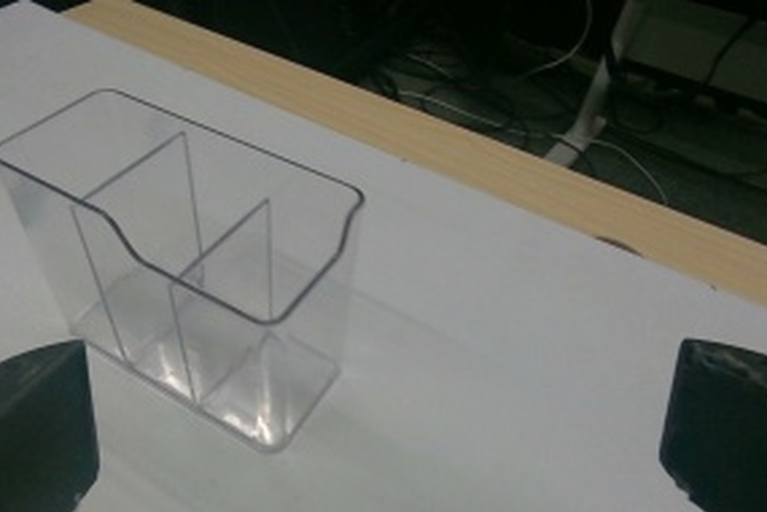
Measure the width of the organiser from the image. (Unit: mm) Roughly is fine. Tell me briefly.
Somewhere near 152 mm.
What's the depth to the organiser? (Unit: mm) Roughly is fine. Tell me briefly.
It's 261 mm away.
